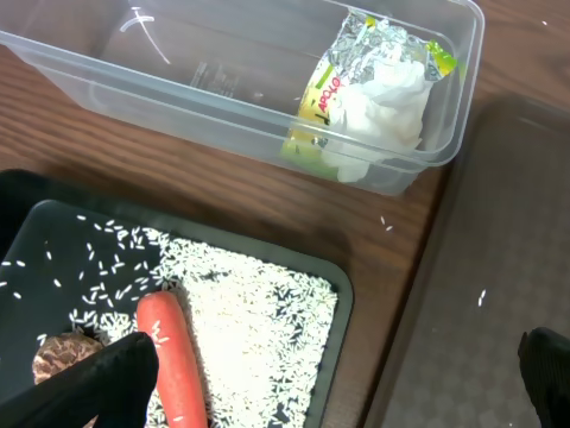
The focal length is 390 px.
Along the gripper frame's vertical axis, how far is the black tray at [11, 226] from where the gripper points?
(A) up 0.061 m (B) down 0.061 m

(B)

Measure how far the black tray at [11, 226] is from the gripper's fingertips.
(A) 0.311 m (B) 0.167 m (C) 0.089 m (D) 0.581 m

(A)

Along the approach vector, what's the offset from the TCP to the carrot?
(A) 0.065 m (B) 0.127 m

(B)

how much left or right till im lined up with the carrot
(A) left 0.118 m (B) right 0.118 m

(A)

